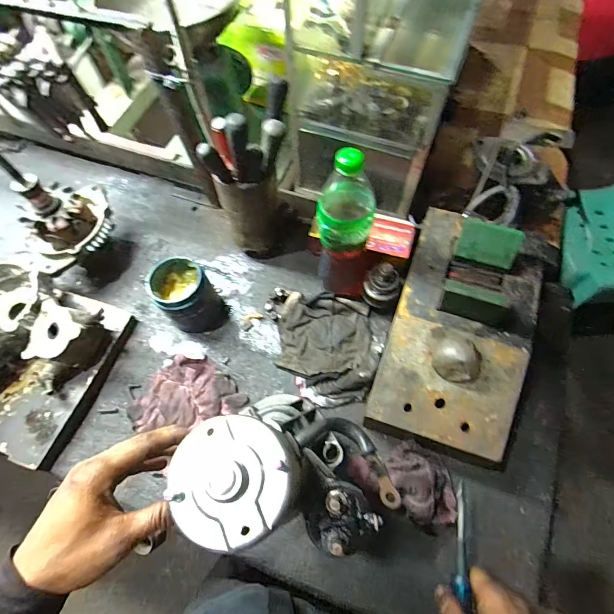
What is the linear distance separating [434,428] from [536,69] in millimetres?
965

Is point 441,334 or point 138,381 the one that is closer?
point 441,334

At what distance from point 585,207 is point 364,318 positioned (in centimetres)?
117.0

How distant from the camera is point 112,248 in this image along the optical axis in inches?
29.26

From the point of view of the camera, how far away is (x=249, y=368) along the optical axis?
0.61 meters

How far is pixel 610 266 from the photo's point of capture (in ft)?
3.84

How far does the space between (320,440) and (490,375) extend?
0.813 feet

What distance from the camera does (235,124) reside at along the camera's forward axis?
467 millimetres

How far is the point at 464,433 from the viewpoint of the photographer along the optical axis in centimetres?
45.5

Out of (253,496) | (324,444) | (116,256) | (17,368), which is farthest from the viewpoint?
(116,256)

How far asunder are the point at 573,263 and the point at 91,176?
1.40m

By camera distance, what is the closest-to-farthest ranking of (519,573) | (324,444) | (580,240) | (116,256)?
(324,444), (519,573), (116,256), (580,240)

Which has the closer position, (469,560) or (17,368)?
(469,560)

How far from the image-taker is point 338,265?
25.45 inches

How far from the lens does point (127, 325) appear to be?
2.108ft

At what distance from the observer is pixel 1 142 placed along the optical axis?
38.84 inches

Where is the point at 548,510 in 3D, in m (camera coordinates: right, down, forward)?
(0.343, 0.290, 0.478)

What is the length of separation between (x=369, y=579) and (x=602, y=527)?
1.26 meters

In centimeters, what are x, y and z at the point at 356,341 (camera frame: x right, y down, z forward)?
(8.4, 6.1, 60.2)

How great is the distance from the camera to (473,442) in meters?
0.45

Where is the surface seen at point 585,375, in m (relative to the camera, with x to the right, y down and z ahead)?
(1.235, 0.312, 1.543)

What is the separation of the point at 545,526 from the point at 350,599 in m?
0.29

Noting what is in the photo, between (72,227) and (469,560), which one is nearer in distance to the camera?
(469,560)
